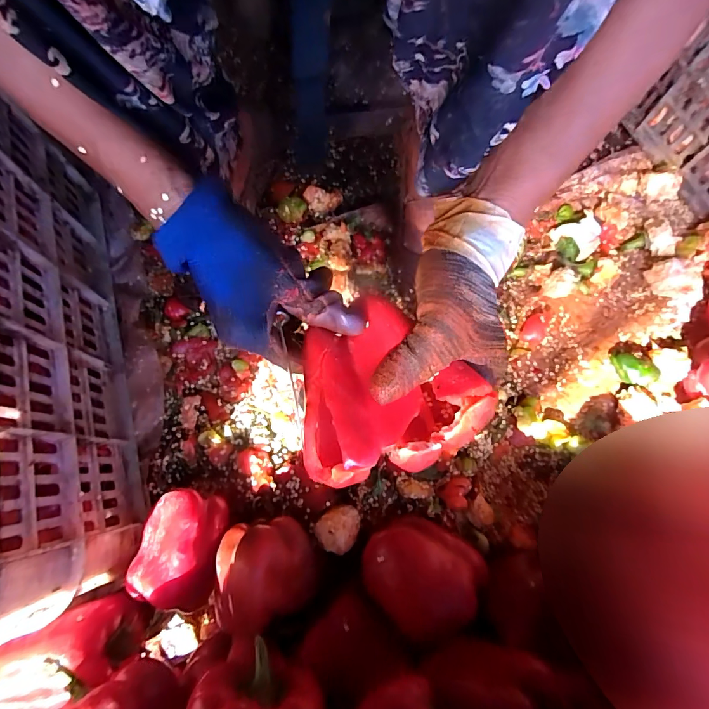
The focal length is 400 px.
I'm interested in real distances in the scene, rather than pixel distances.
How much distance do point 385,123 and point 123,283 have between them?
38.8 cm

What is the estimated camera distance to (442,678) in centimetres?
28.6

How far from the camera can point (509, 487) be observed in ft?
1.395

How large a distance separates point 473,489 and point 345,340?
0.230 meters

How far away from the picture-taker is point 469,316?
235mm

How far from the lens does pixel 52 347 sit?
0.347 metres

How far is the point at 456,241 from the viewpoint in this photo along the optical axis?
9.51 inches

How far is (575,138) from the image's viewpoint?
0.779 feet

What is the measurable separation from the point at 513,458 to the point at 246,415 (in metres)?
0.298

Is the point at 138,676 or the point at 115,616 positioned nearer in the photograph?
the point at 138,676

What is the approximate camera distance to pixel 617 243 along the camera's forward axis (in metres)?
0.495

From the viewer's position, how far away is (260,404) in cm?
44.7

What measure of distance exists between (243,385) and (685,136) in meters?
0.622

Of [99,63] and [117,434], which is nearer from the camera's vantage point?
[99,63]

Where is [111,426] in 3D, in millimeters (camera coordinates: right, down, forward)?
(-251, 74, 409)

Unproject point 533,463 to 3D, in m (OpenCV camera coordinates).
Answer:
(0.196, 0.120, 0.434)

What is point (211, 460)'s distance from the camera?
415 millimetres

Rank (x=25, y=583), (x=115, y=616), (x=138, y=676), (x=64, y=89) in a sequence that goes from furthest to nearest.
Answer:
1. (x=115, y=616)
2. (x=138, y=676)
3. (x=25, y=583)
4. (x=64, y=89)

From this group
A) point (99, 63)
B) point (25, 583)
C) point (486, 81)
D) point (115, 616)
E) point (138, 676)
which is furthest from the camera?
point (115, 616)

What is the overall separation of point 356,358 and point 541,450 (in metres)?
0.287

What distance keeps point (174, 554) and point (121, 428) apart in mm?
156

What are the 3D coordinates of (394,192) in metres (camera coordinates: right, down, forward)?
(0.053, -0.218, 0.533)
